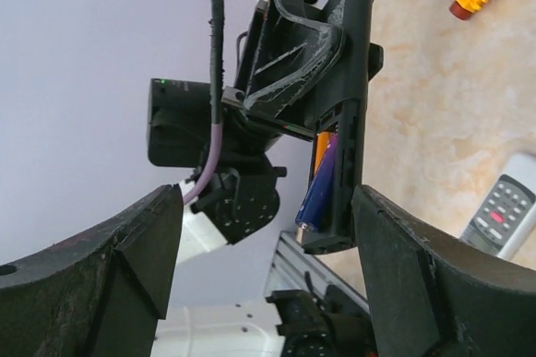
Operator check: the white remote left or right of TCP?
right

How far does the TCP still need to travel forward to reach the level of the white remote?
13.2 cm

